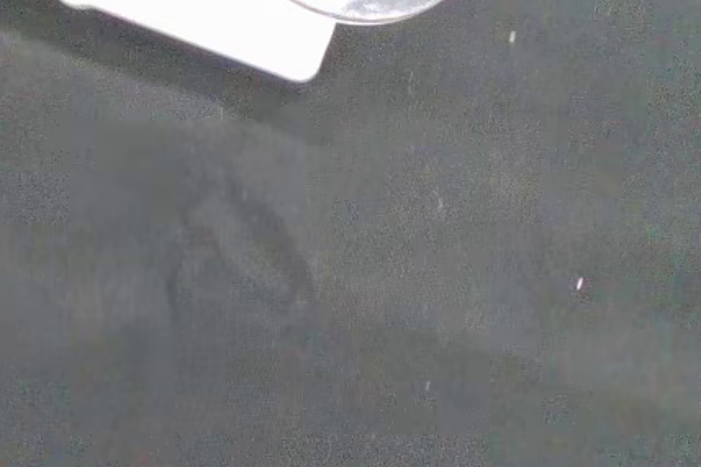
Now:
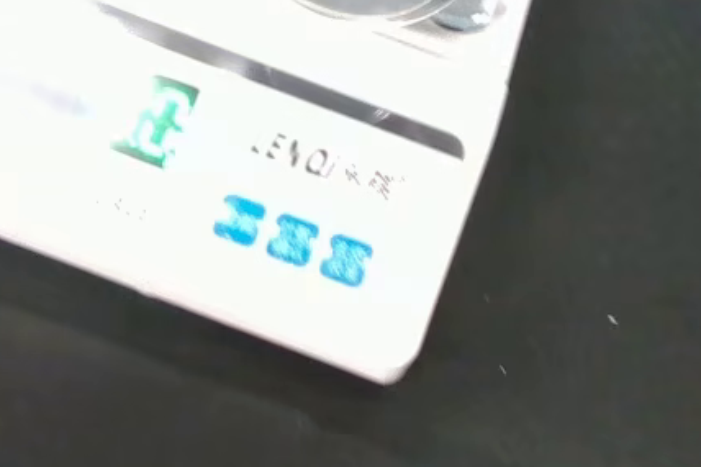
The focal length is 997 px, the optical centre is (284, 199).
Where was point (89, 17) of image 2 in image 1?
out of view
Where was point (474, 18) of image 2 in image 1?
out of view
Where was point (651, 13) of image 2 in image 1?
out of view
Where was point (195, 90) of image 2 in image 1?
out of view
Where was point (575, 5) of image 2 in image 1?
out of view
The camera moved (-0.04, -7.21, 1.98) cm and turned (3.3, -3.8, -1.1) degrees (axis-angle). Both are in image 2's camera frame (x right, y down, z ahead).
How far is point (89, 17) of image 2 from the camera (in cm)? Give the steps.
Match in image 1: out of view, so can't triangulate
Depth ≈ 28.8 cm
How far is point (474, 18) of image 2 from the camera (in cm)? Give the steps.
Match in image 1: out of view, so can't triangulate
Depth ≈ 27.8 cm
